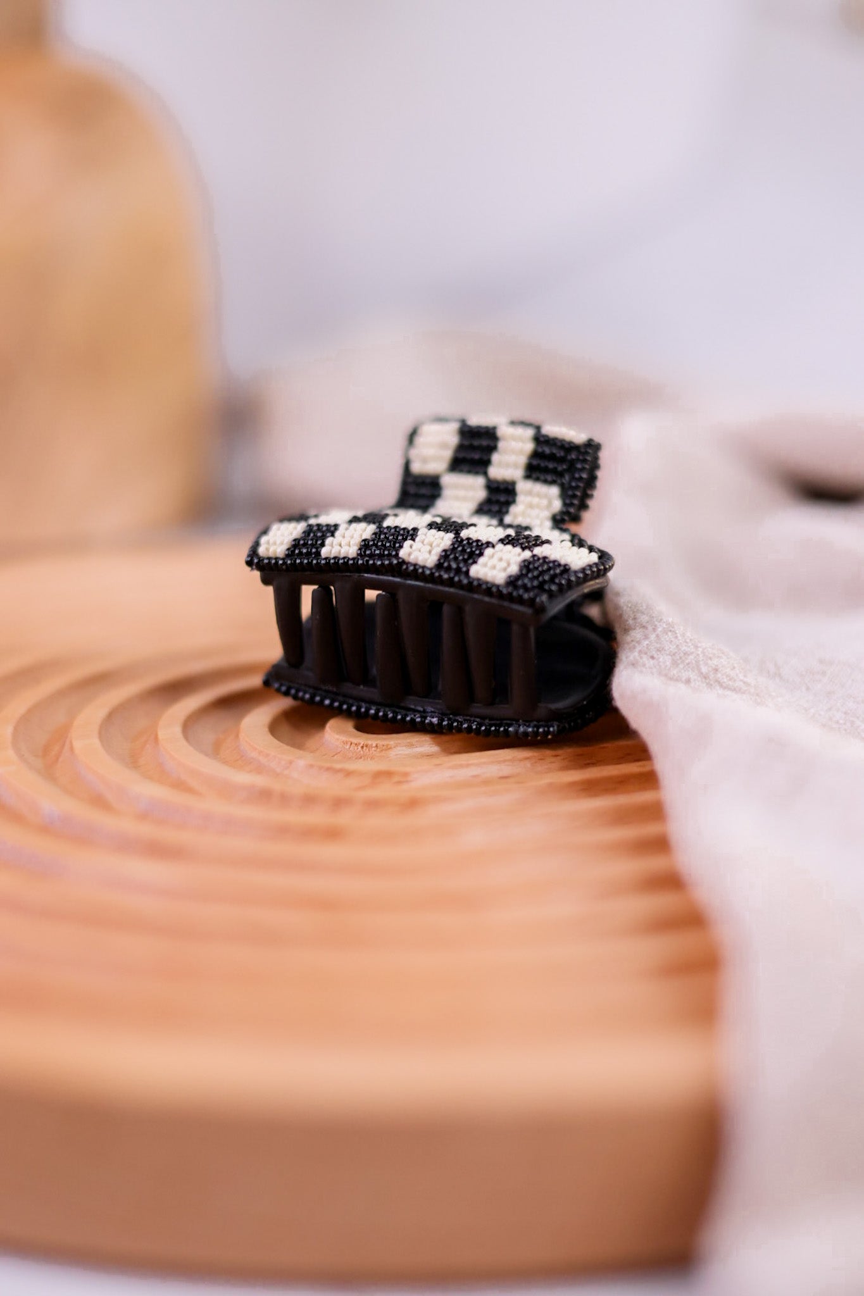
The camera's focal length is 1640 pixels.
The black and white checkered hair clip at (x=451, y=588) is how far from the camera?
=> Approximately 27.6 centimeters.
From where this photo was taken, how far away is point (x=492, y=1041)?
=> It's 21.7 centimeters away.
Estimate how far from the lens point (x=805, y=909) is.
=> I'd say 23.0 centimeters.
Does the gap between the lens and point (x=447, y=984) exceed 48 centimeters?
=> No
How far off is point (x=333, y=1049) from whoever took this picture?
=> Maybe 21.5 centimeters.
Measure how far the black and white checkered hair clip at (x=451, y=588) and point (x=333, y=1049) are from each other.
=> Looks like 8.9 centimeters.
